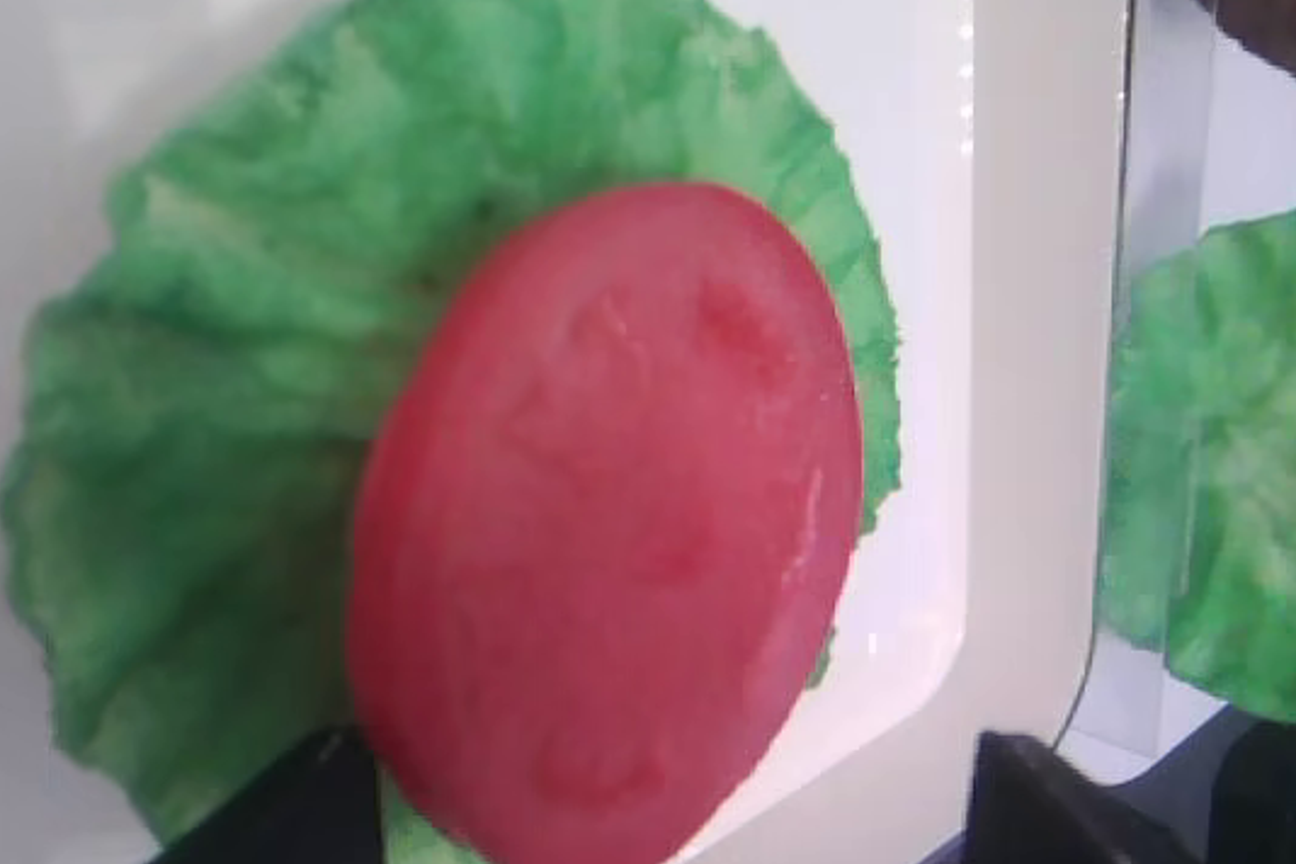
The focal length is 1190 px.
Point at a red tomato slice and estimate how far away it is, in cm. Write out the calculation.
Position in the image: (607, 525)
Edge pixels: (442, 828), (778, 223)
Size in pixels = √((778 − 442)² + (828 − 223)²) = 692 px
True size ≈ 7.9 cm
Depth = focal length × true size / size in pixels = 1190 × 7.9 / 692 = 13.6 cm
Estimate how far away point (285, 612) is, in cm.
12.5
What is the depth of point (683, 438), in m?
0.134
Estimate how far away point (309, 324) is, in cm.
11.8
